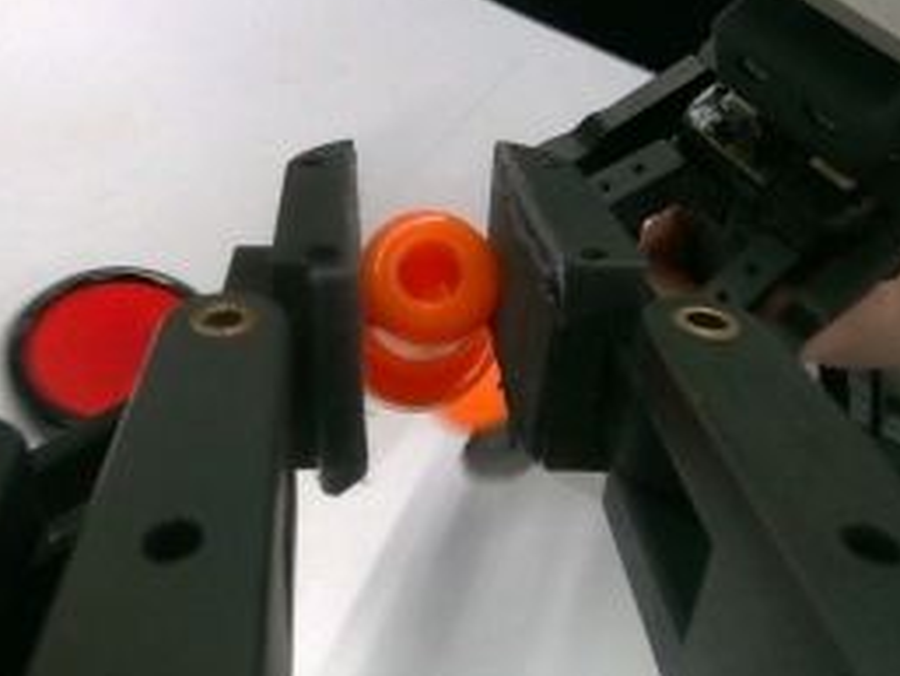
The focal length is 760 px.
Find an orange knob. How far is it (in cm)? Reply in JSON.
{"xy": [428, 271], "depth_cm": 10.6}
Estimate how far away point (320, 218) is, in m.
0.09
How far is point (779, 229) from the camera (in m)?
0.18
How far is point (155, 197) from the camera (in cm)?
30.7
